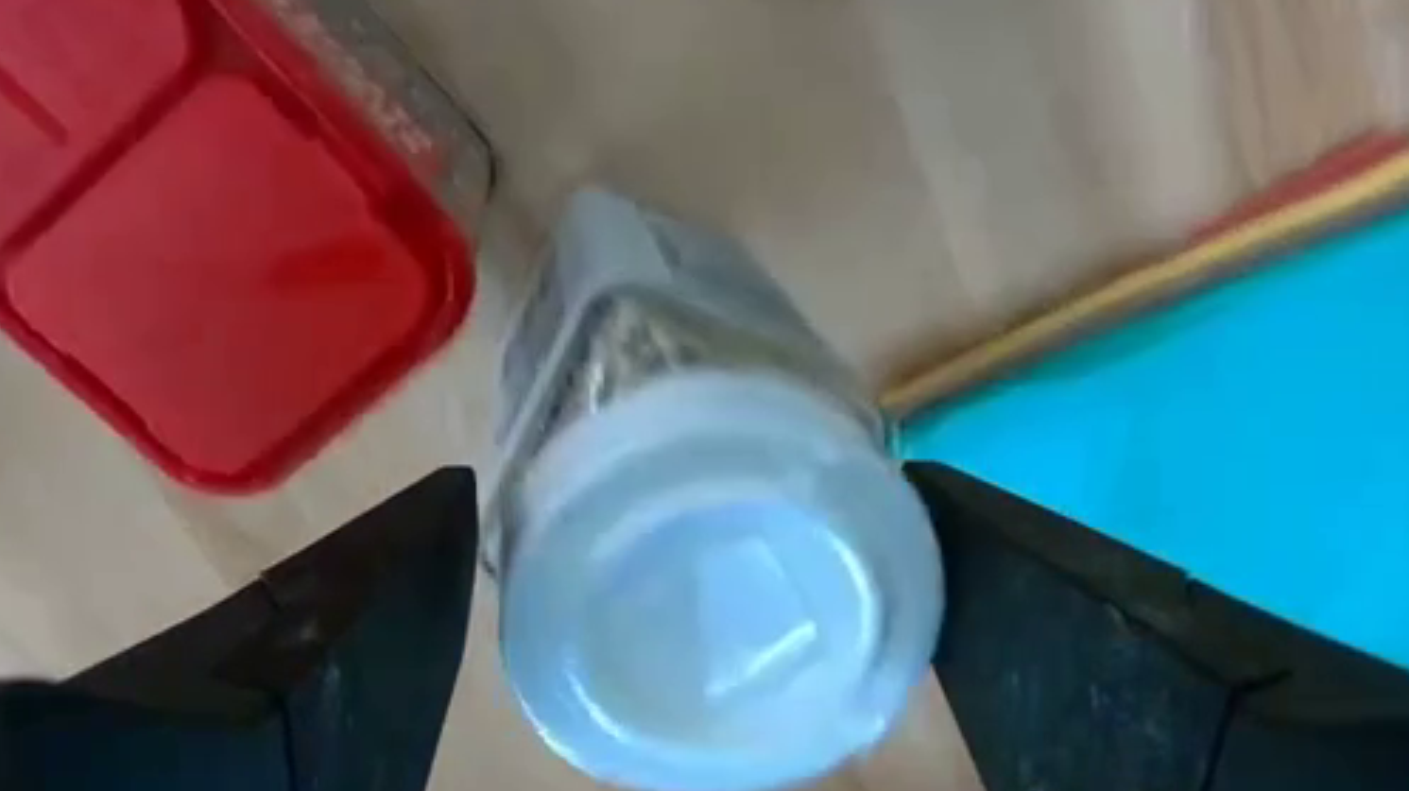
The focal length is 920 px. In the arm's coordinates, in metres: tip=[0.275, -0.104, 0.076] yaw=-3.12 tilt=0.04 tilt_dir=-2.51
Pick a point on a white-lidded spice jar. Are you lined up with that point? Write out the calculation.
White-lidded spice jar: pixel (710, 588)
Spot straight below the gripper: (680, 502)
Error right in the image ≈ 0.001 m
Error up in the image ≈ 0.001 m
Image right, in the arm's axes = (cos(yaw), sin(yaw)) = (cos(-3.12), sin(-3.12)) = (-1.000, -0.022)
Image up, in the arm's axes = (-sin(yaw), cos(yaw)) = (0.022, -1.000)
Move = error right × image right + error up × image up = 0.001 × (-1.000, -0.022) + 0.001 × (0.022, -1.000) = (-0.001, -0.001) m
Target = tip + move = (0.275, -0.104) + (-0.001, -0.001) = (0.274, -0.105) m
Distance to move = √((-0.001)² + (-0.001)²) = 0.001 m
Lined up (within 0.02 m)? 0.001 < 0.02, so yes
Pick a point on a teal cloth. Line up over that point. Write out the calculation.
Teal cloth: pixel (1271, 449)
Spot straight below the gripper: (680, 502)
Error right in the image ≈ 0.136 m
Error up in the image ≈ -0.031 m (measured parallel to the ground, though from here the point appears above the landing spot)
Image right, in the arm's axes = (cos(yaw), sin(yaw)) = (cos(-3.12), sin(-3.12)) = (-1.000, -0.022)
Image up, in the arm's axes = (-sin(yaw), cos(yaw)) = (0.022, -1.000)
Move = error right × image right + error up × image up = 0.136 × (-1.000, -0.022) + (-0.031) × (0.022, -1.000) = (-0.137, 0.028) m
Target = tip + move = (0.275, -0.104) + (-0.137, 0.028) = (0.138, -0.076) m
Distance to move = √((-0.137)² + 0.028²) = 0.140 m
Already lined up (within 0.02 m)? 0.140 ≥ 0.02, so no
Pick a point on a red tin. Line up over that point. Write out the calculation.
Red tin: pixel (137, 163)
Spot straight below the gripper: (680, 502)
Error right in the image ≈ -0.058 m
Error up in the image ≈ 0.040 m
Image right, in the arm's axes = (cos(yaw), sin(yaw)) = (cos(-3.12), sin(-3.12)) = (-1.000, -0.022)
Image up, in the arm's axes = (-sin(yaw), cos(yaw)) = (0.022, -1.000)
Move = error right × image right + error up × image up = -0.058 × (-1.000, -0.022) + 0.040 × (0.022, -1.000) = (0.059, -0.039) m
Target = tip + move = (0.275, -0.104) + (0.059, -0.039) = (0.334, -0.143) m
Distance to move = √(0.059² + (-0.039)²) = 0.071 m
Already lined up (within 0.02 m)? 0.071 ≥ 0.02, so no
